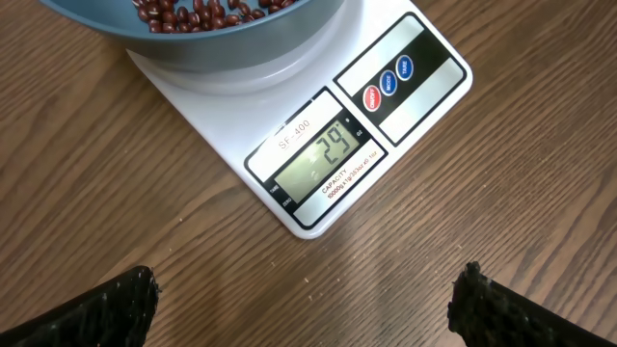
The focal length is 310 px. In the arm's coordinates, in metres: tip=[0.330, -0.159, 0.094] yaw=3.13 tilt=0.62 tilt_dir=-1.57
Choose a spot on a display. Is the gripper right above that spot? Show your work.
Display: at (326, 152)
Going straight down, the gripper lands at: (309, 255)
Error right in the image ≈ 0.009 m
Error up in the image ≈ 0.060 m
Image right, in the arm's axes = (cos(yaw), sin(yaw)) = (cos(3.13), sin(3.13)) = (-1.000, 0.012)
Image up, in the arm's axes = (-sin(yaw), cos(yaw)) = (-0.012, -1.000)
Move = error right * image right + error up * image up = 0.009 * (-1.000, 0.012) + 0.060 * (-0.012, -1.000) = (-0.010, -0.060) m
Target = tip + move = (0.330, -0.159) + (-0.010, -0.060) = (0.320, -0.219) m
Distance to move = sqrt((-0.010)^2 + (-0.060)^2) = 0.061 m
Lined up (within 0.02 m)? 0.061 >= 0.02, so no
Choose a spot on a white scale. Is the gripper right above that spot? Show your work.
White scale: at (311, 119)
Going straight down, the gripper lands at: (309, 255)
Error right in the image ≈ 0.001 m
Error up in the image ≈ 0.080 m
Image right, in the arm's axes = (cos(yaw), sin(yaw)) = (cos(3.13), sin(3.13)) = (-1.000, 0.012)
Image up, in the arm's axes = (-sin(yaw), cos(yaw)) = (-0.012, -1.000)
Move = error right * image right + error up * image up = 0.001 * (-1.000, 0.012) + 0.080 * (-0.012, -1.000) = (-0.002, -0.080) m
Target = tip + move = (0.330, -0.159) + (-0.002, -0.080) = (0.328, -0.239) m
Distance to move = sqrt((-0.002)^2 + (-0.080)^2) = 0.080 m
Lined up (within 0.02 m)? 0.080 >= 0.02, so no
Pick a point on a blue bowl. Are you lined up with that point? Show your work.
Blue bowl: at (236, 47)
Going straight down, the gripper lands at: (309, 255)
Error right in the image ≈ -0.029 m
Error up in the image ≈ 0.087 m
Image right, in the arm's axes = (cos(yaw), sin(yaw)) = (cos(3.13), sin(3.13)) = (-1.000, 0.012)
Image up, in the arm's axes = (-sin(yaw), cos(yaw)) = (-0.012, -1.000)
Move = error right * image right + error up * image up = -0.029 * (-1.000, 0.012) + 0.087 * (-0.012, -1.000) = (0.028, -0.087) m
Target = tip + move = (0.330, -0.159) + (0.028, -0.087) = (0.358, -0.246) m
Distance to move = sqrt(0.028^2 + (-0.087)^2) = 0.091 m
Lined up (within 0.02 m)? 0.091 >= 0.02, so no
